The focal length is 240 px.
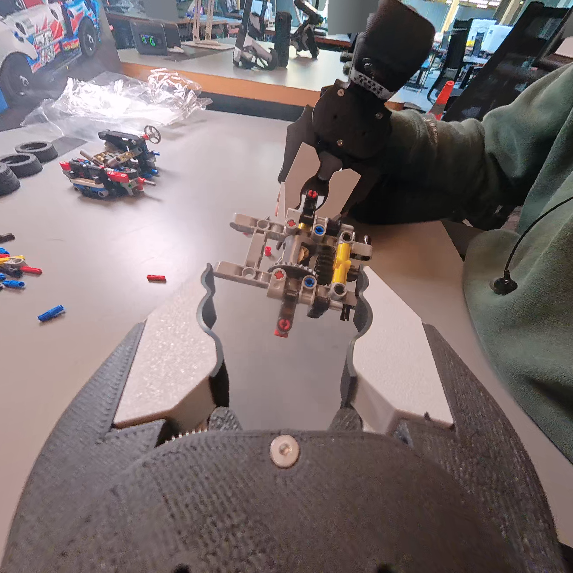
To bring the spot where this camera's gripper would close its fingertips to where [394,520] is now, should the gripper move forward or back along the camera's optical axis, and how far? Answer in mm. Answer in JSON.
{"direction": "back", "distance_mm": 111}

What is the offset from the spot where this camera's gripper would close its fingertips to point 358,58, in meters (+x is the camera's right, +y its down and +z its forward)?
(0.049, -0.142, 0.012)

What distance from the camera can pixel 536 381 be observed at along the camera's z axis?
0.532 feet

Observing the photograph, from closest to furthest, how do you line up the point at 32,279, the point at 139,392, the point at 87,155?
the point at 139,392 → the point at 32,279 → the point at 87,155

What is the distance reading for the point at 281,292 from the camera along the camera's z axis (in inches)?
4.72

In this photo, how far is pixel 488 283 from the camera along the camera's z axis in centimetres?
22.3

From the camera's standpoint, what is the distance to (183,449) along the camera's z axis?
0.164 ft

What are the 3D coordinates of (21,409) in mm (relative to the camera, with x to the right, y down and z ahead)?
(-159, 74, 145)

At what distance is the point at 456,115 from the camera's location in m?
0.988

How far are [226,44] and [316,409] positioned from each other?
1343mm

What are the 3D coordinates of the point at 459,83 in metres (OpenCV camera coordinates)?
(2.184, -2.568, 3.035)

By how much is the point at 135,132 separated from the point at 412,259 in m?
0.497

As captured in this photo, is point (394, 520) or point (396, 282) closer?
point (394, 520)

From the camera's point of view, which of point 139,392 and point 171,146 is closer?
point 139,392

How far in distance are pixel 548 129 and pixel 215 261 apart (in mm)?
374

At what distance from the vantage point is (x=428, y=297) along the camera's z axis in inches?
9.40

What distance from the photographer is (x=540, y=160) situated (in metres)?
0.271

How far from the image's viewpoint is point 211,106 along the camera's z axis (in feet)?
1.956

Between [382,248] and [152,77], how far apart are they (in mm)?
564

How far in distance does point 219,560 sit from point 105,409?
0.044 m

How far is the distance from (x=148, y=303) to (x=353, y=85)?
0.263 meters

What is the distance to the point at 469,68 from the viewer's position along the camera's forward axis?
293.3 centimetres

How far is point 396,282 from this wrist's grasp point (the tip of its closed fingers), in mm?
149

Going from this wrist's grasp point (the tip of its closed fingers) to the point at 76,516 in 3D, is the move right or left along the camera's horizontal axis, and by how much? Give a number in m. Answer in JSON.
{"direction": "left", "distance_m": 0.039}

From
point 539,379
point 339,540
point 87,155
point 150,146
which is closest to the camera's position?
point 339,540

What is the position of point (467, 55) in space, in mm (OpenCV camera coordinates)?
(2792, -3567, 3715)

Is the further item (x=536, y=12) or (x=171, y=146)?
(x=536, y=12)
